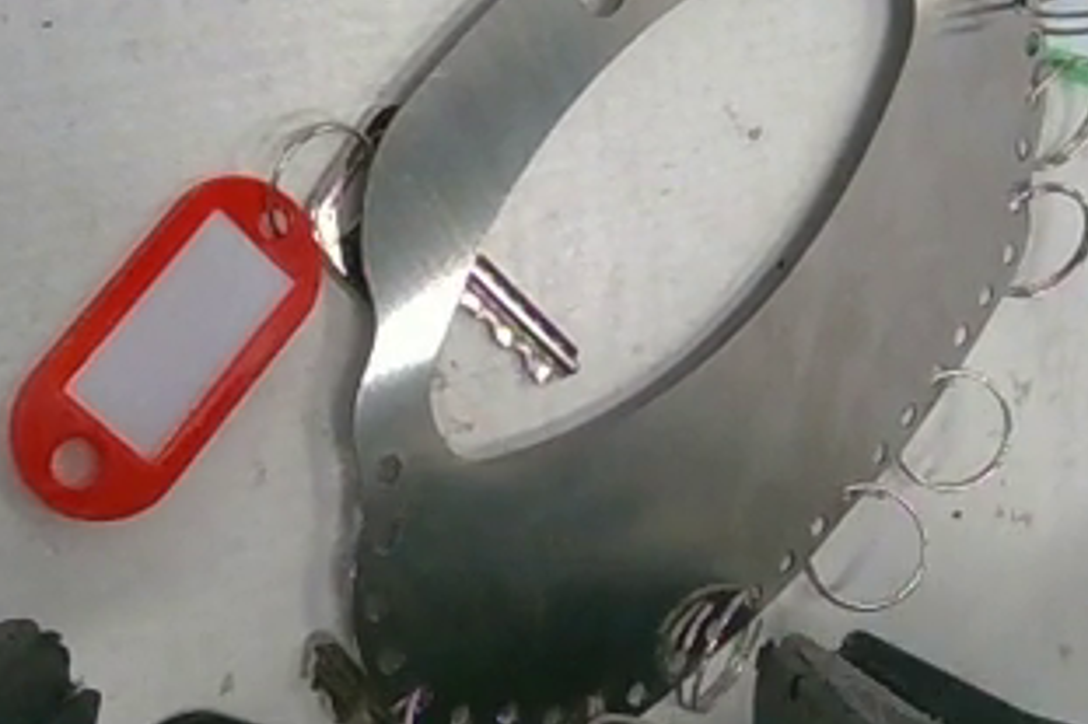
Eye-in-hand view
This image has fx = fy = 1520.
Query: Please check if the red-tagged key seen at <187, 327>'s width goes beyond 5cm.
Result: No.
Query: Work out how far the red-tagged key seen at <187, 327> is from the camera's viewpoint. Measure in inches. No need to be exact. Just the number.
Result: 7
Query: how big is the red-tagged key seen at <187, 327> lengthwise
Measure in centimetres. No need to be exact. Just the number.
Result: 5
